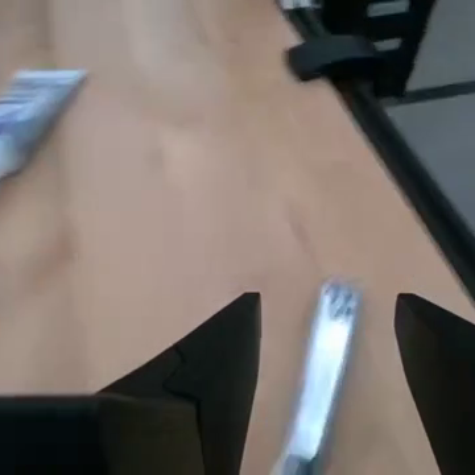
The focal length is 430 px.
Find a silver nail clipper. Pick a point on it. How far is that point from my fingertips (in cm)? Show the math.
Where the fingertips would meet: pixel (331, 316), depth ≈ 11.0 cm
Silver nail clipper: pixel (334, 323), depth ≈ 16.8 cm
Forward = object depth − fingertip depth = 16.8 − 11.0 = 5.8 cm
Right of the fingertips ≈ 0.6 cm
Down from the fingertips ≈ 1.3 cm
Distance = √(forward² + right² + down²) = √(5.8² + 0.6² + 1.3²) = 6.0 cm
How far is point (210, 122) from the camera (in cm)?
23.9
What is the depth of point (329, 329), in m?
0.165
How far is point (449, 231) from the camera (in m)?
0.206
